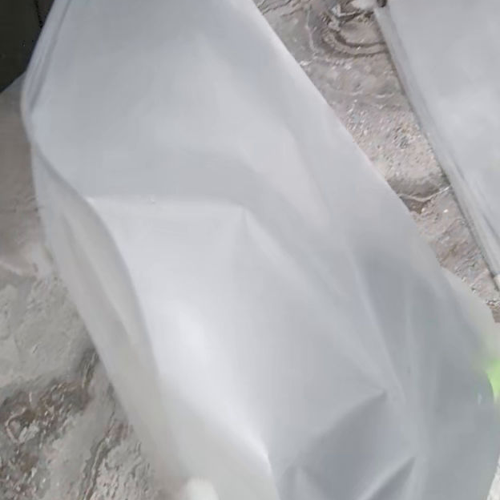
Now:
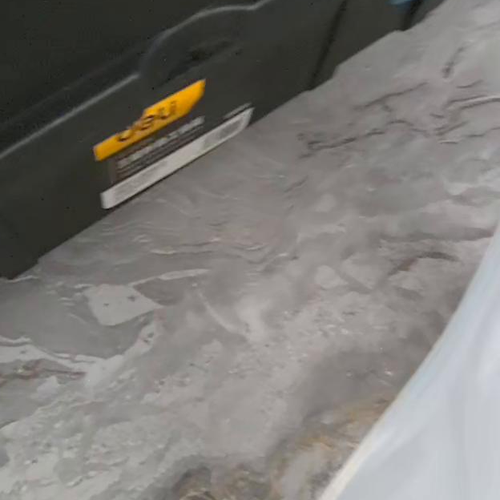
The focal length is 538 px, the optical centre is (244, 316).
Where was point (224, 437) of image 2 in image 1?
[33, 363]
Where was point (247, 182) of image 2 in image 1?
[7, 145]
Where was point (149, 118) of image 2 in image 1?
out of view
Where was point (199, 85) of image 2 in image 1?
out of view
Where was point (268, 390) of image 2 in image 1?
[64, 315]
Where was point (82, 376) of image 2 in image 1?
out of view
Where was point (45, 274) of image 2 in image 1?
out of view
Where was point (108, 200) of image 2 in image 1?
out of view
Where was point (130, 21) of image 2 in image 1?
out of view
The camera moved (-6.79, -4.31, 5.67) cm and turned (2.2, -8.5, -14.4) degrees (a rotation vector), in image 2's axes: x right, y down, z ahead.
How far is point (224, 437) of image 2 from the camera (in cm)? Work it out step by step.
In image 1: (33, 363)
Lens distortion: small, but non-square pixels can throw off triangulation
Depth by eye ≈ 26.1 cm
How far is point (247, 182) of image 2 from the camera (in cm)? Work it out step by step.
In image 1: (7, 145)
Lens distortion: small, but non-square pixels can throw off triangulation
Depth by eye ≈ 28.8 cm
